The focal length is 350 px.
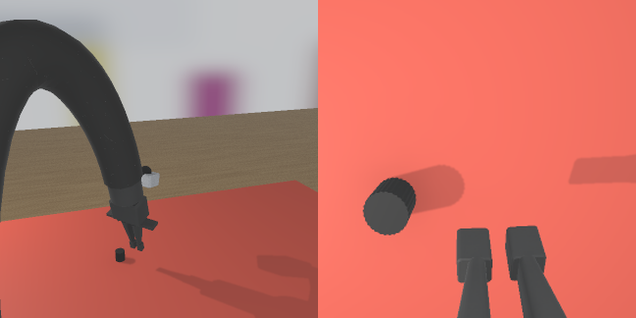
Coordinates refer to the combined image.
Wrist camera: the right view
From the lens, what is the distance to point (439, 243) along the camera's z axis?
150mm

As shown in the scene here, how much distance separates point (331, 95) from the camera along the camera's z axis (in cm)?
13.4

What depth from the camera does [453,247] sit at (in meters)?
0.151

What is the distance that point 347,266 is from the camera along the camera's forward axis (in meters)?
0.153

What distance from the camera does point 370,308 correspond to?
158mm

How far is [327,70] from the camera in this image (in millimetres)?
132

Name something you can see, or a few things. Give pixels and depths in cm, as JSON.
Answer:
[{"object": "cap", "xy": [389, 205], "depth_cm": 12.5}]
